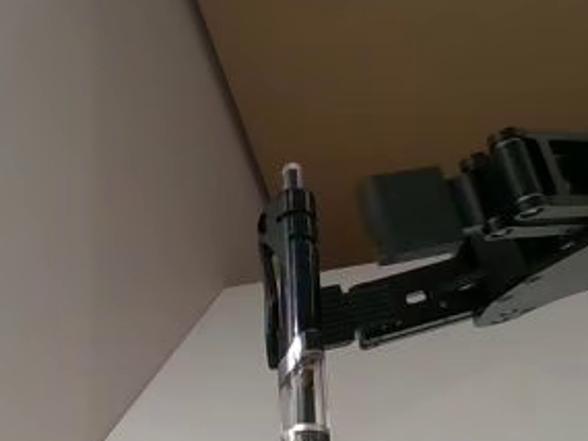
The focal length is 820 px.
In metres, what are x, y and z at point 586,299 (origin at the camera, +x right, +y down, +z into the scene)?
(0.234, 0.064, 0.653)

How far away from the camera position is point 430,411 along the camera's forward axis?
57.5cm

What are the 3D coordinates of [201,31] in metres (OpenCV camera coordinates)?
(-0.107, -0.216, 0.944)

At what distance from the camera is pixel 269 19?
2.848 feet

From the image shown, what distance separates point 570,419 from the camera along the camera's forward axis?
523mm

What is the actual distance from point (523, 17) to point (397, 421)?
412 millimetres

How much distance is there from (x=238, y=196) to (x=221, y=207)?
4.5cm

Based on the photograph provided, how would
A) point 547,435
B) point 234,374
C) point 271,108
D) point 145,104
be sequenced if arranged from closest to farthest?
1. point 547,435
2. point 234,374
3. point 145,104
4. point 271,108

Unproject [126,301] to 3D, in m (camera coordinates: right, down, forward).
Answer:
(-0.153, 0.075, 0.739)

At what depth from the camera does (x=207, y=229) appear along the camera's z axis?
0.89 meters

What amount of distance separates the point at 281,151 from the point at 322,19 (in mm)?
168

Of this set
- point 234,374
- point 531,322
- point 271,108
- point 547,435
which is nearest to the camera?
point 547,435

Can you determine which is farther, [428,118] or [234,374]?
[428,118]

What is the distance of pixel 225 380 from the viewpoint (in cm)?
70.5

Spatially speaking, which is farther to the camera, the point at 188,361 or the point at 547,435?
the point at 188,361

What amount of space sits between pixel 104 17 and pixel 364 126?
292 mm

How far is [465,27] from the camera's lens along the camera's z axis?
0.80 metres

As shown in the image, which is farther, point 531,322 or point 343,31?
point 343,31

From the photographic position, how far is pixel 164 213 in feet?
2.69

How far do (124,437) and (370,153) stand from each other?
41.1 centimetres

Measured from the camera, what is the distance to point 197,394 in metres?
0.70

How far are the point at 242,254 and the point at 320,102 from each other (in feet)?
0.66

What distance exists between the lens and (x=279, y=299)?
201 millimetres
